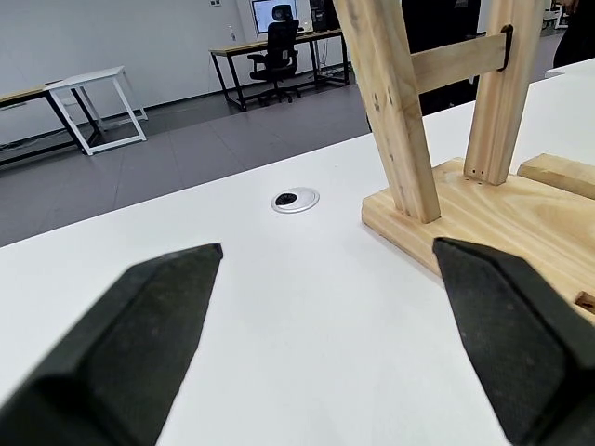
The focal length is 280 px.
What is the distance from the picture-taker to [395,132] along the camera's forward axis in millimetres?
222

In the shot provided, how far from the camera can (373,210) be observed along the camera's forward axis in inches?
11.59

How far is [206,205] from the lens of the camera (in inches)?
15.43

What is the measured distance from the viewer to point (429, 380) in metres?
0.181

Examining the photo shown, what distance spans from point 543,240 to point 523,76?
137 mm

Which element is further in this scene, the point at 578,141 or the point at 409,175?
the point at 578,141

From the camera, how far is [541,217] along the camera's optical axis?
247 millimetres

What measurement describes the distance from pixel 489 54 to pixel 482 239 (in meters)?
0.150

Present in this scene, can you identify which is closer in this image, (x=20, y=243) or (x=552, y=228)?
(x=552, y=228)

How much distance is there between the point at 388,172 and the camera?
0.259 meters

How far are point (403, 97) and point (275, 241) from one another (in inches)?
7.45

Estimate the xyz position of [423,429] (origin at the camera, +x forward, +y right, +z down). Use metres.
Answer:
(0.162, 0.064, 0.110)

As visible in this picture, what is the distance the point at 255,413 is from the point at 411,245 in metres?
0.184

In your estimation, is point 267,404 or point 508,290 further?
point 267,404

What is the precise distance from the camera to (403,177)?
247 mm

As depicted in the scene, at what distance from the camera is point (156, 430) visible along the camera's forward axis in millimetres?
62

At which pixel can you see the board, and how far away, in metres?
(483,218), 0.257 metres

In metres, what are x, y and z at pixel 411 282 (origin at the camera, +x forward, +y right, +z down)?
(0.246, 0.087, 0.039)
